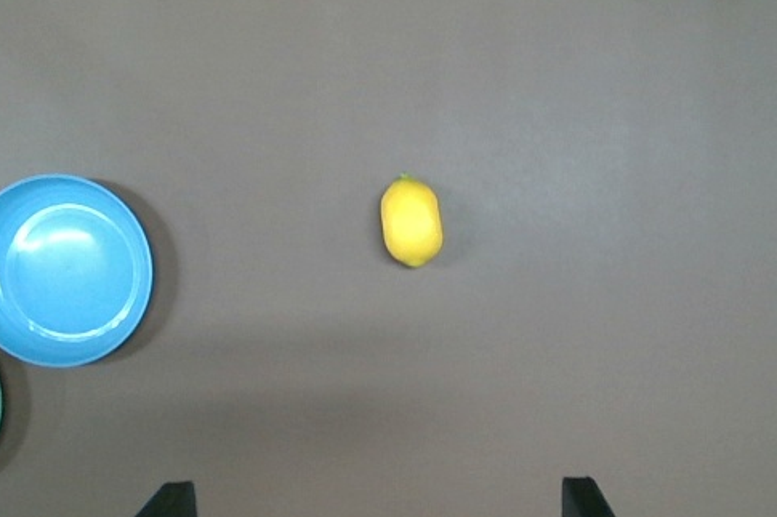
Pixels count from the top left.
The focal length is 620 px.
Input: Compute the real length of the yellow lemon. (Unit: centimetres)
Output: 8.7 cm.
Input: Confirm or deny: the yellow lemon is wider than 10 cm.
Output: No.
Input: how far is it the blue plate located at [56, 271] to the yellow lemon located at [410, 220]
(Unit: centimetres)
Output: 38.5 cm.
Input: What's the depth of the yellow lemon in this frame? (Unit: centimetres)
Output: 58.5 cm.
